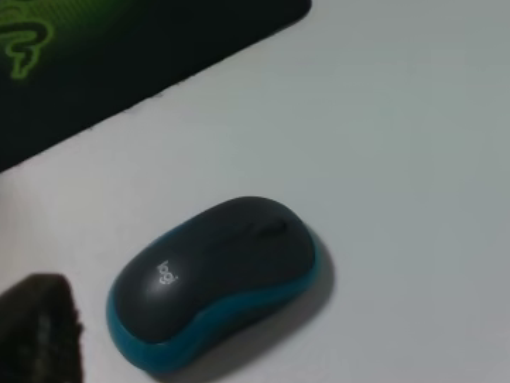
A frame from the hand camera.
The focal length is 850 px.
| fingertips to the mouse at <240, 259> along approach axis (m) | 0.227 |
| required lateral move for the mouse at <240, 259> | left |
